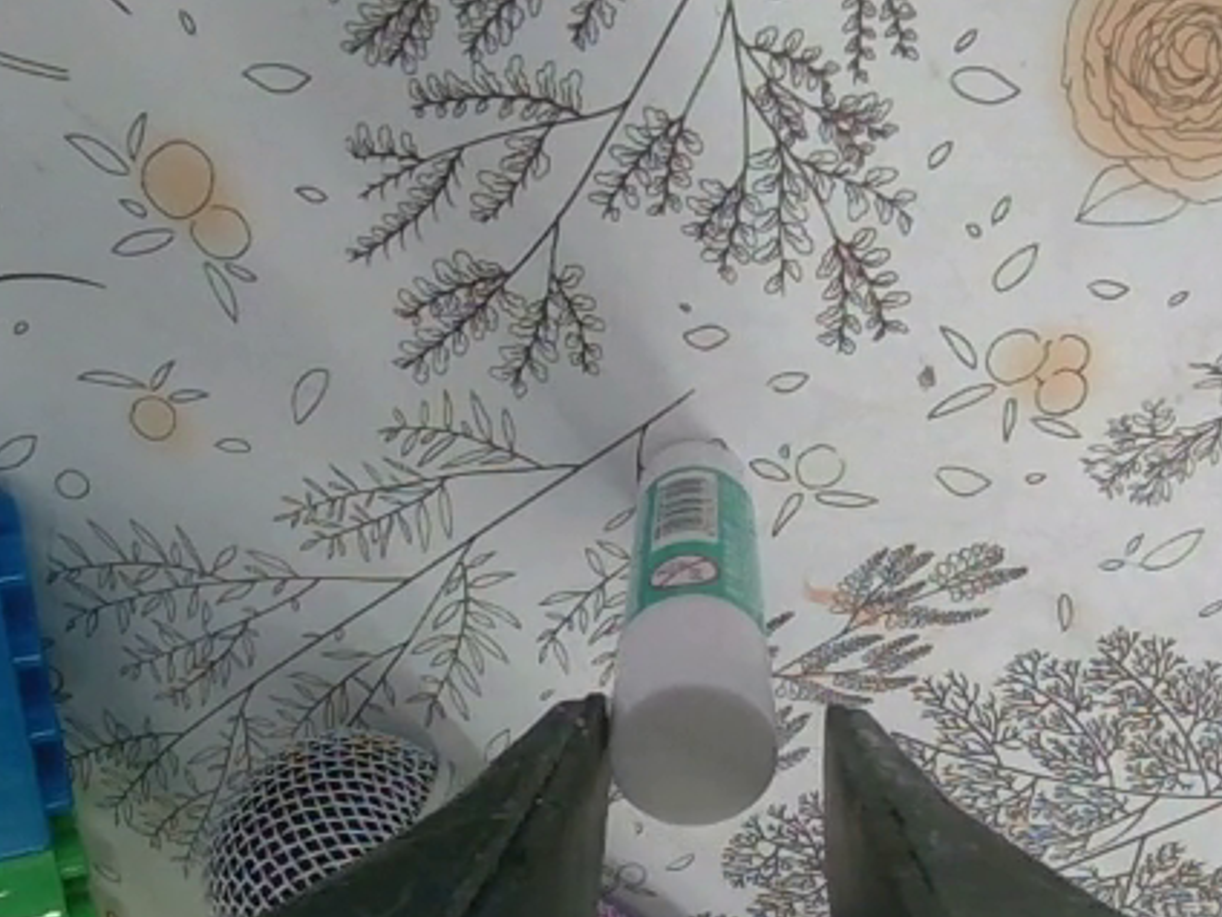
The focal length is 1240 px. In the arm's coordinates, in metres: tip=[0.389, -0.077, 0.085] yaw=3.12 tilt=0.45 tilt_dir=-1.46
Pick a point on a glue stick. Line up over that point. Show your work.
Glue stick: at (696, 693)
Going straight down, the gripper lands at: (705, 731)
Gap right in the picture ~ -0.001 m
Gap up in the picture ~ 0.008 m
Picture right, in the arm's axes = (cos(yaw), sin(yaw)) = (cos(3.12), sin(3.12)) = (-1.000, 0.022)
Picture up, in the arm's axes = (-sin(yaw), cos(yaw)) = (-0.022, -1.000)
Move = gap right * picture right + gap up * picture up = -0.001 * (-1.000, 0.022) + 0.008 * (-0.022, -1.000) = (0.001, -0.008) m
Target = tip + move = (0.389, -0.077) + (0.001, -0.008) = (0.390, -0.085) m
Length of the move = sqrt(0.001**2 + (-0.008)**2) = 0.008 m
Already lined up (within 0.02 m)? 0.008 < 0.02, so yes
